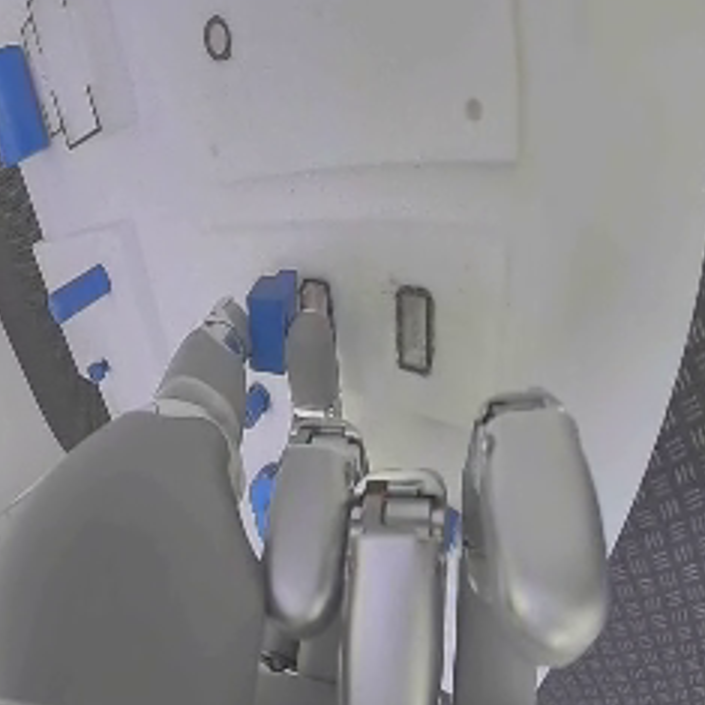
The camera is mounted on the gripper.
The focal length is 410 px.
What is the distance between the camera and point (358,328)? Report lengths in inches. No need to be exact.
6
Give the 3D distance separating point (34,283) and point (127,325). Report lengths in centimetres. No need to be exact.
22
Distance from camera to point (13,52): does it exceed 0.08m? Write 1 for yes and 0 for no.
1
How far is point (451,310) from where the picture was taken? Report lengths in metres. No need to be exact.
0.12
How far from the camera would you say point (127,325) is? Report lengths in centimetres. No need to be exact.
22
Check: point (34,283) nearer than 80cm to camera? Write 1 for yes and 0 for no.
1
